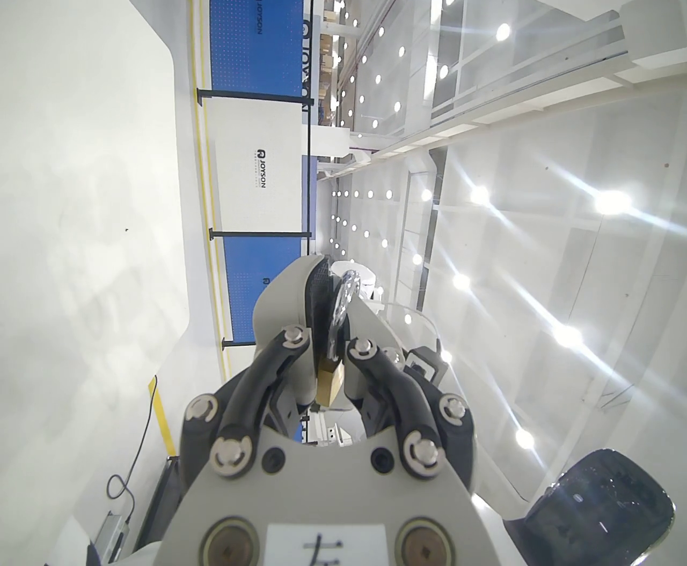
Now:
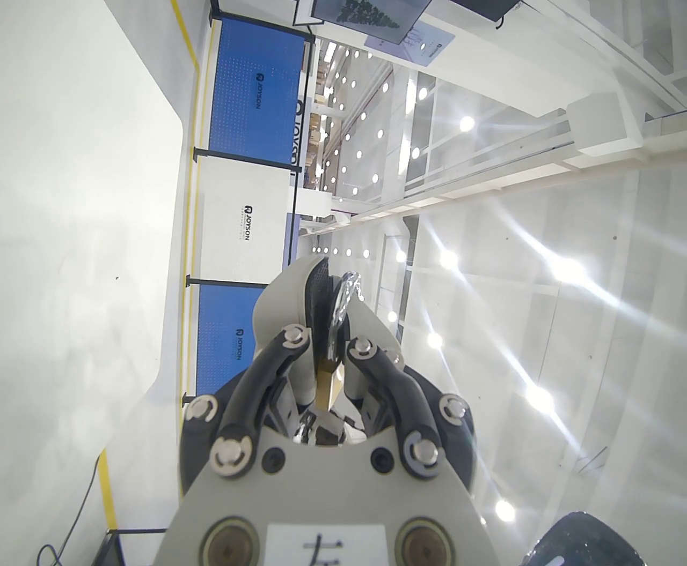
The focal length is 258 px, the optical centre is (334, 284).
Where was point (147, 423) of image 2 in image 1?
[193, 366]
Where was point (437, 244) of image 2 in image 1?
[465, 181]
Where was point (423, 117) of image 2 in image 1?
[451, 27]
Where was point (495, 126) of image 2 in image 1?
[538, 32]
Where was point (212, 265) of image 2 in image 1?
[231, 216]
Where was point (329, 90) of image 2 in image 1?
[340, 4]
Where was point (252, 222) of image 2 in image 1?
[267, 168]
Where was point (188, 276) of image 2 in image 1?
[210, 230]
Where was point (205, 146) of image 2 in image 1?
[208, 85]
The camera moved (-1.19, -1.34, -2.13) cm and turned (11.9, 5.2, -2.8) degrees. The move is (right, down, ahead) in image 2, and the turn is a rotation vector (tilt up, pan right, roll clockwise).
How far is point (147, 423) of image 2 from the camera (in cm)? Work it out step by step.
Match in image 1: (193, 366)
Lens distortion: too large to triangulate
Depth by eye ≈ 218.9 cm
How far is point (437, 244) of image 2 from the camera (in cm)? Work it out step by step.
Match in image 1: (465, 181)
Lens distortion: small
Without the rotation = (465, 181) rotated by (-11.9, -5.2, 2.8) degrees = (434, 247)
Disparity in x = 434 - 437 = -3 px, too small to triangulate
Depth by eye ≈ 871.3 cm
